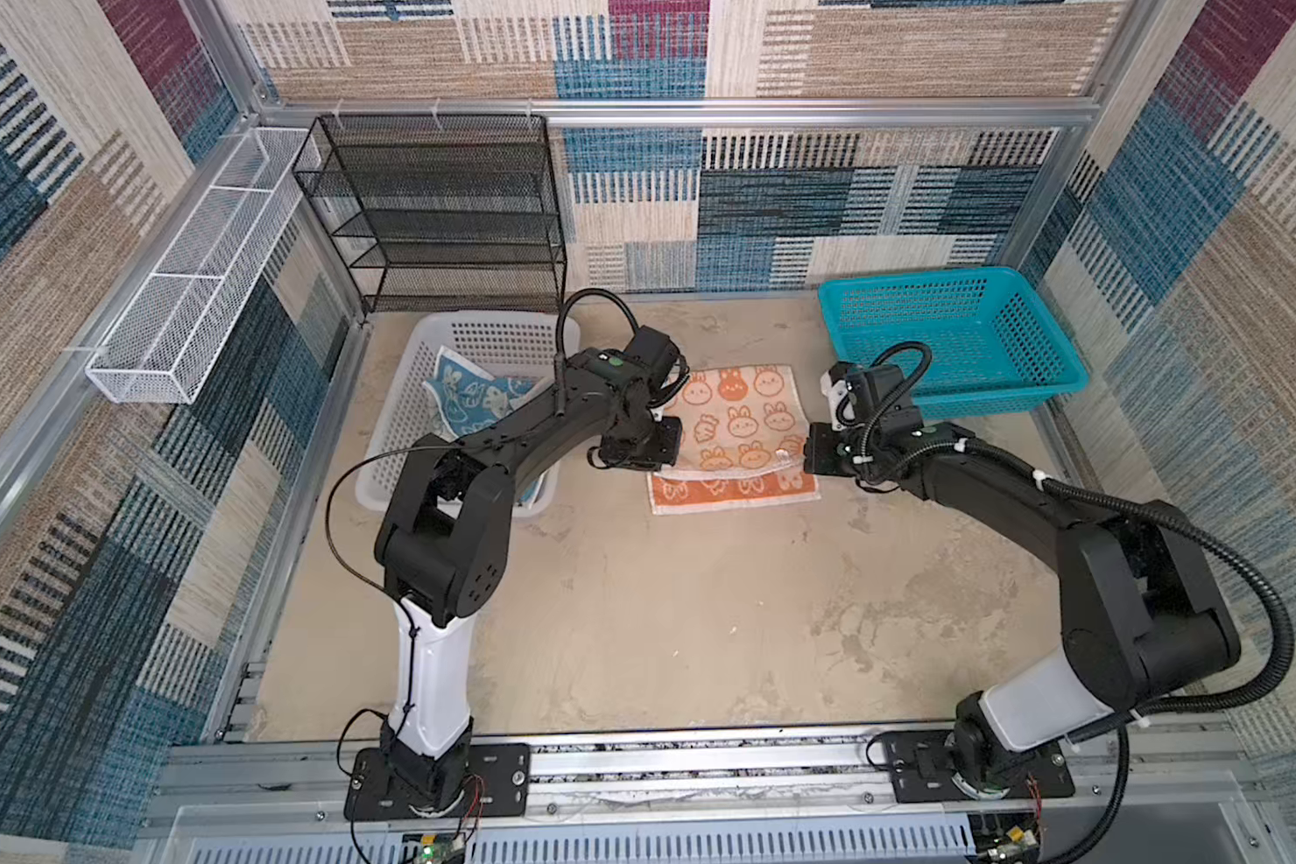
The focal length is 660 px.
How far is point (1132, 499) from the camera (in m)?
0.93
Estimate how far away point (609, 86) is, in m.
0.95
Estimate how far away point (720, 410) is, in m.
1.06
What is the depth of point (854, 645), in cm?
84.1
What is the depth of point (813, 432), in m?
0.83
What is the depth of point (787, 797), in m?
0.74
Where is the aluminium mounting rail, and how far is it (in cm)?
(625, 803), 73.7 cm
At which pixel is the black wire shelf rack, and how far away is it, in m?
(433, 212), 1.123 m
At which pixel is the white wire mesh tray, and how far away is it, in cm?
(254, 187), 90.4 cm
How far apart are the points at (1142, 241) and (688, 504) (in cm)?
71.2
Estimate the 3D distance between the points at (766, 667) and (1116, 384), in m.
0.64
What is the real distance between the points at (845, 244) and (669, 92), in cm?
43.7
